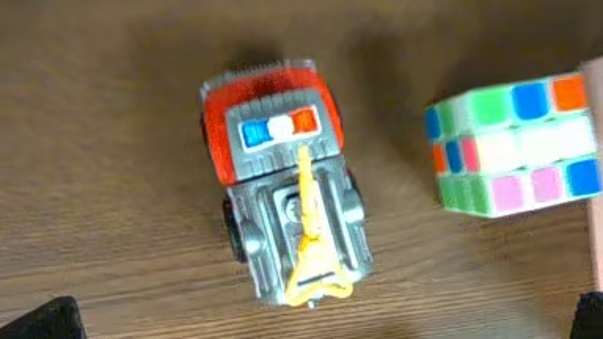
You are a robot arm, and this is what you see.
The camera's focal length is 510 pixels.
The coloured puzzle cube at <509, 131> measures 7.6cm across.
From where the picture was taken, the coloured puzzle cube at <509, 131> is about 22.7cm away.
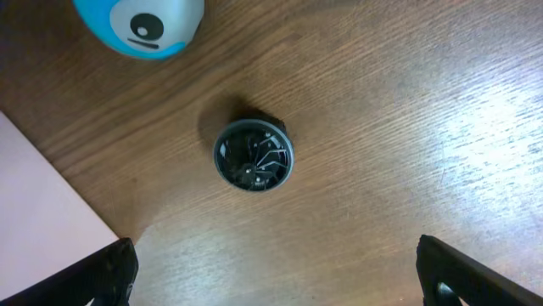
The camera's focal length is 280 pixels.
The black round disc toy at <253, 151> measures 5.1cm across.
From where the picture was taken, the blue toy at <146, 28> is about 12.1cm away.
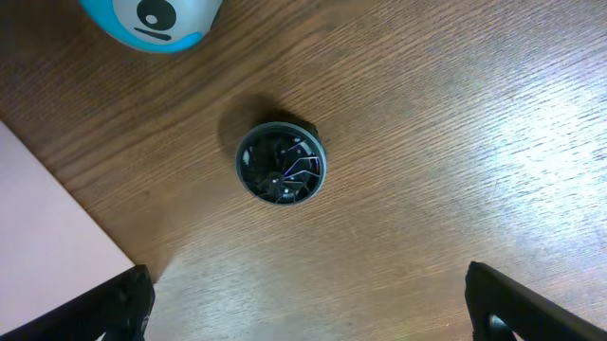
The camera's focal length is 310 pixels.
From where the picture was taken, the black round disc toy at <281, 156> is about 17.0cm away.
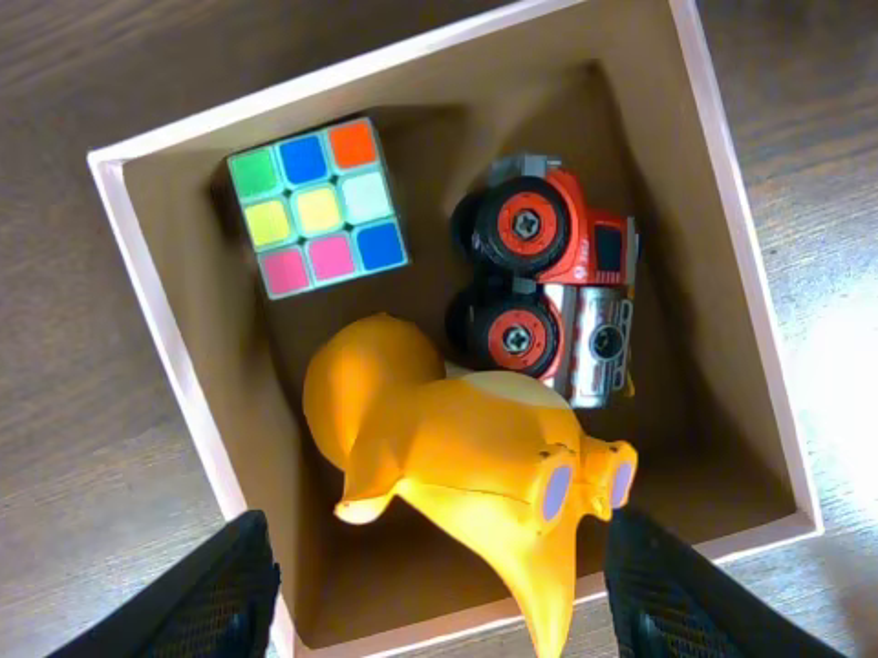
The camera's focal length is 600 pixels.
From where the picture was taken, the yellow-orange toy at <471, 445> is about 20.3cm away.
